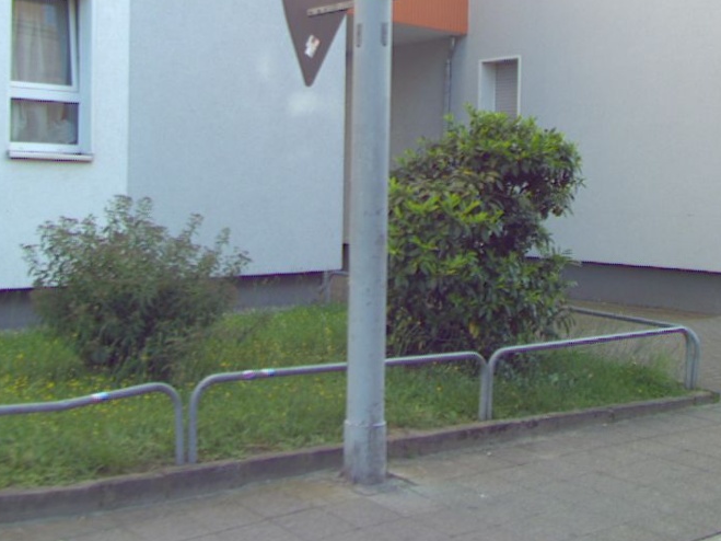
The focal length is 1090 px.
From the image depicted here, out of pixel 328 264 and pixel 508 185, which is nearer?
pixel 508 185

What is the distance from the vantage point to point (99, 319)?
6.71 metres

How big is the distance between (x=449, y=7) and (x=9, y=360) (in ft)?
33.7

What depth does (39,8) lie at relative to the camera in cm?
969

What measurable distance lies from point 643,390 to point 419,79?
996 cm

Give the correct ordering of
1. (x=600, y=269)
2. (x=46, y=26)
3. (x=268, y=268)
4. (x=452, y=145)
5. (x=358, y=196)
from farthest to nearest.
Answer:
(x=600, y=269) → (x=268, y=268) → (x=46, y=26) → (x=452, y=145) → (x=358, y=196)

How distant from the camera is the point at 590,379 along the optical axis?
7903 millimetres

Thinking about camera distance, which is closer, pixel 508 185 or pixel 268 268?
pixel 508 185

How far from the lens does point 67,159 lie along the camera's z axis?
962 cm

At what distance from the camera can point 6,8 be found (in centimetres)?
905

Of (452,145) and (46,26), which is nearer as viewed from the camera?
(452,145)

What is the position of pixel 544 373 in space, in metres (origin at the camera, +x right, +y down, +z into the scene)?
(1.28, 0.70, 7.91)

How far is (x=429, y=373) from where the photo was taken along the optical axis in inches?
296

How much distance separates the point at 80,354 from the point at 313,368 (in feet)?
5.05

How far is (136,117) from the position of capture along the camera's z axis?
10125 mm

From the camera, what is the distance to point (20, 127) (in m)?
9.50

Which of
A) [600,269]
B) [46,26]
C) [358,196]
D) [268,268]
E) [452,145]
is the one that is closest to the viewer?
[358,196]

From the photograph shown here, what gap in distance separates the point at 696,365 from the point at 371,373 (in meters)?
3.61

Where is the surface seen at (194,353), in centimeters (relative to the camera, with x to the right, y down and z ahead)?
(-106, 51, 685)

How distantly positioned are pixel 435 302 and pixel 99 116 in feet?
12.6

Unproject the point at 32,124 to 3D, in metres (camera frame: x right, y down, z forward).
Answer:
(-3.00, -1.28, 9.61)

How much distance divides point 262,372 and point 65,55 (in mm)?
4471

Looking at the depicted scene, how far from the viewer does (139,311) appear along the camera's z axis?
22.0 feet
